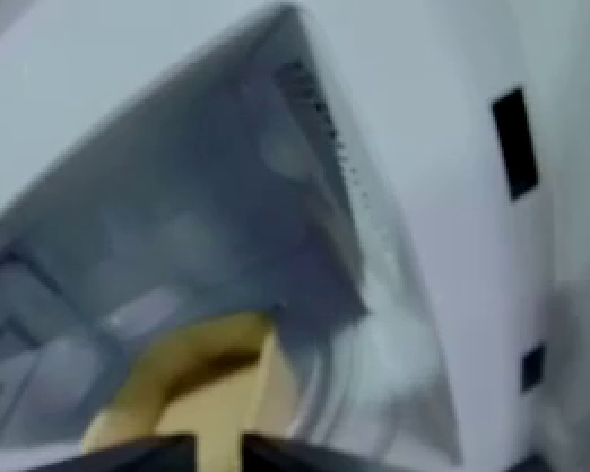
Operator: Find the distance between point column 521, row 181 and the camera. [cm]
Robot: 7.6 cm
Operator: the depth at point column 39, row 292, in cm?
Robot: 29.1 cm
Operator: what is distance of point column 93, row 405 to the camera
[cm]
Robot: 26.0 cm
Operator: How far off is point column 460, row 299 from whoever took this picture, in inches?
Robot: 3.3 in
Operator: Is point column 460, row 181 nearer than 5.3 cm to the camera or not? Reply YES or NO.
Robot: NO
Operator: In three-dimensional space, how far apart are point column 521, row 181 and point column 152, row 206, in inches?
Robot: 11.8 in
